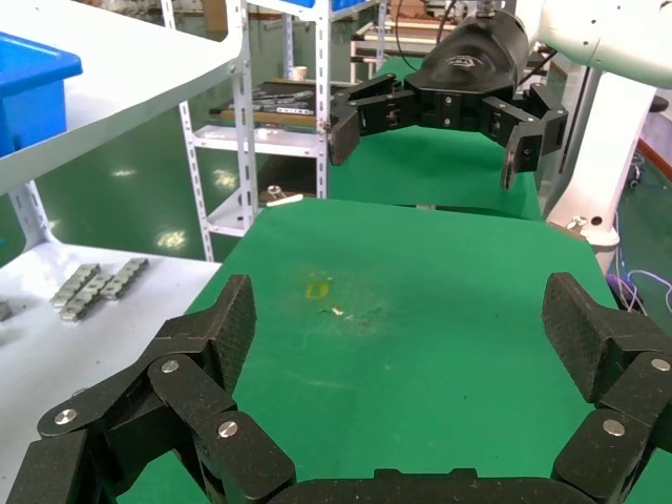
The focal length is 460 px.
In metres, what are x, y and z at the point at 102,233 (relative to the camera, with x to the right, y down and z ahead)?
(-1.161, -0.091, 2.353)

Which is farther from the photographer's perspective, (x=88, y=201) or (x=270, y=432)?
(x=88, y=201)

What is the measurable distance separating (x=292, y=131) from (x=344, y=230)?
0.994m

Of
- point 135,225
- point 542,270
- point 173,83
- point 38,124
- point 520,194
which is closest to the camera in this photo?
point 38,124

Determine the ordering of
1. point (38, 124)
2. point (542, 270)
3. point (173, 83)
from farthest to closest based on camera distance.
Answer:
point (542, 270), point (173, 83), point (38, 124)

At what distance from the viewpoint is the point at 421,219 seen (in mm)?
866

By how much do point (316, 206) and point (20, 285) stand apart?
56.7 cm

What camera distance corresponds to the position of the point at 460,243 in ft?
2.628

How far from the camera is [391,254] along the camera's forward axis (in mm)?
761

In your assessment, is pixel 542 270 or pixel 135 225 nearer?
pixel 542 270

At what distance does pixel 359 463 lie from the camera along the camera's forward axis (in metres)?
0.441

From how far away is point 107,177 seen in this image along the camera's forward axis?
291.6 cm

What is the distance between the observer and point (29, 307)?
0.823 m

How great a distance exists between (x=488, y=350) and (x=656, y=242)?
2541 millimetres

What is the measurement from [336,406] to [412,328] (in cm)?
16.6

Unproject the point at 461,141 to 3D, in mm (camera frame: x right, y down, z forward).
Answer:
(429, -377, 1535)

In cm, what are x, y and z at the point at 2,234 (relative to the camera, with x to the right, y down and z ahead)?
(-165.9, -8.5, 237.8)

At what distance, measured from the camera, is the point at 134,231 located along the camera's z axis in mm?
2372

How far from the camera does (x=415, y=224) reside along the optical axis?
85.1cm

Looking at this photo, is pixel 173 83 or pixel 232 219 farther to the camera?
pixel 232 219

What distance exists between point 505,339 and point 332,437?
0.891 feet

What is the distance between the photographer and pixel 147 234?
7.704ft

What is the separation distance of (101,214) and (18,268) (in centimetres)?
172.7
